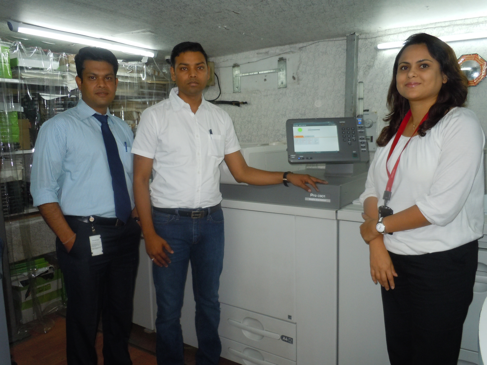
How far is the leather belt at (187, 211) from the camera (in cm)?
174.0
